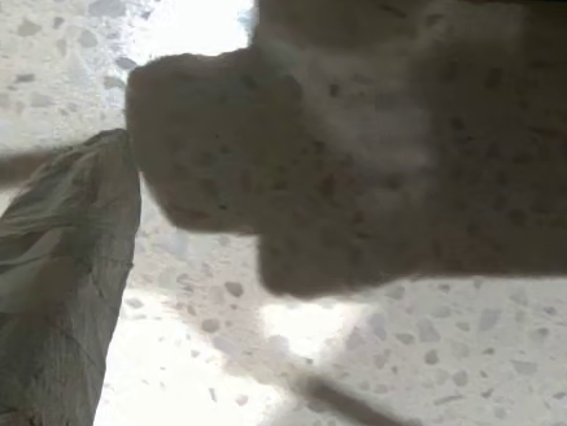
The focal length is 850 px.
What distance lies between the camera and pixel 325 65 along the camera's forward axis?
0.420ft

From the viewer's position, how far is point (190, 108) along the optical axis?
0.13 meters

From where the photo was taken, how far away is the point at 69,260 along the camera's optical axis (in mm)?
100

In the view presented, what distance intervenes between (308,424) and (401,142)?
0.192 feet

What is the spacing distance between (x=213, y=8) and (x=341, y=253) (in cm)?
4.5

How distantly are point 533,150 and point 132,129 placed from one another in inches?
2.49

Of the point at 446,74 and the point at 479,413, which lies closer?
the point at 446,74

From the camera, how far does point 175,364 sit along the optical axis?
0.509ft

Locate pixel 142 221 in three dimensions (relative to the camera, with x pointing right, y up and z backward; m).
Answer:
(-0.023, -0.002, -0.144)

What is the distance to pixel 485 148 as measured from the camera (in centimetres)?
13.0

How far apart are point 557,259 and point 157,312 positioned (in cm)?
7.0

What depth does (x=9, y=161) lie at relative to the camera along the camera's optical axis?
0.464 feet

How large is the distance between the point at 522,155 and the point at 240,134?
45 mm

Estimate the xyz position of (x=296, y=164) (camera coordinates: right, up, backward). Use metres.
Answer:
(0.003, 0.008, -0.135)

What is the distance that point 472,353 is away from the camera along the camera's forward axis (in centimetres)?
14.6

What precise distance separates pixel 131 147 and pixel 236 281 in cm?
3.1

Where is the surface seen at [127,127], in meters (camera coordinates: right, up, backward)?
(-0.024, 0.013, -0.136)

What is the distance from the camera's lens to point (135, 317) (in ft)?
0.50

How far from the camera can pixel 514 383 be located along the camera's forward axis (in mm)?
148
